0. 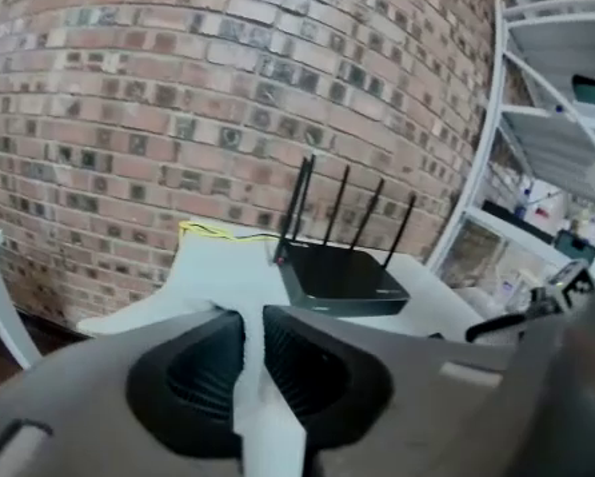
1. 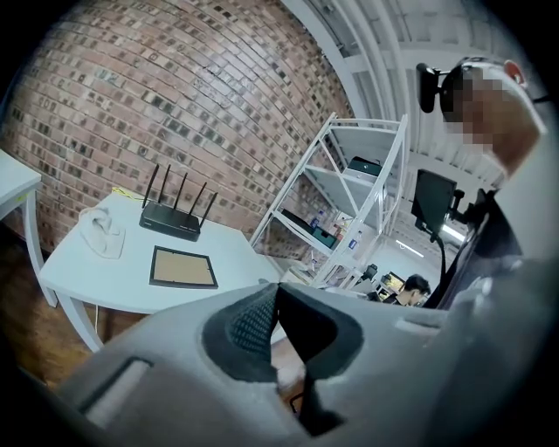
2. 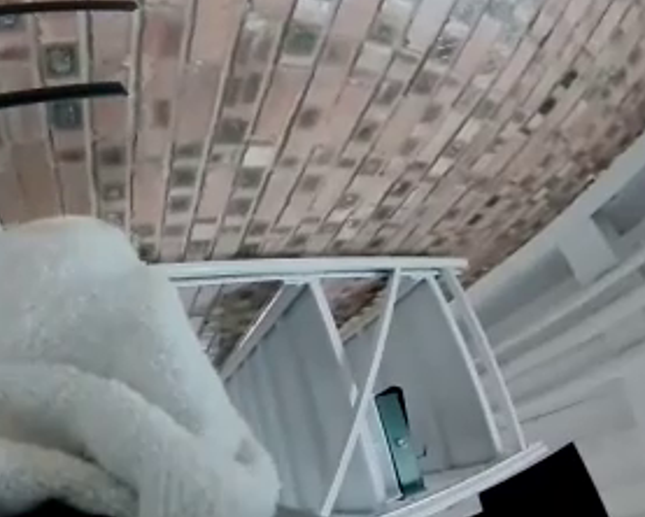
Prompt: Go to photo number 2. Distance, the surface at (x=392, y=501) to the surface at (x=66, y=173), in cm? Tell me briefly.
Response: Estimated: 89.9 centimetres.

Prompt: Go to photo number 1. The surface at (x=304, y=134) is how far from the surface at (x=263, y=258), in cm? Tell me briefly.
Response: Best guess: 108.3 centimetres.

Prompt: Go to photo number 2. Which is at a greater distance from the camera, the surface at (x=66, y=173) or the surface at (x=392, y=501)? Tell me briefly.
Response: Farther: the surface at (x=392, y=501)

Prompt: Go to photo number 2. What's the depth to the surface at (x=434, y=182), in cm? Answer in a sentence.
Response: That's 88.3 centimetres.

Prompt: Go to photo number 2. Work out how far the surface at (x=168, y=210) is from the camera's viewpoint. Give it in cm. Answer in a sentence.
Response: The camera is 61.8 centimetres from the surface at (x=168, y=210).

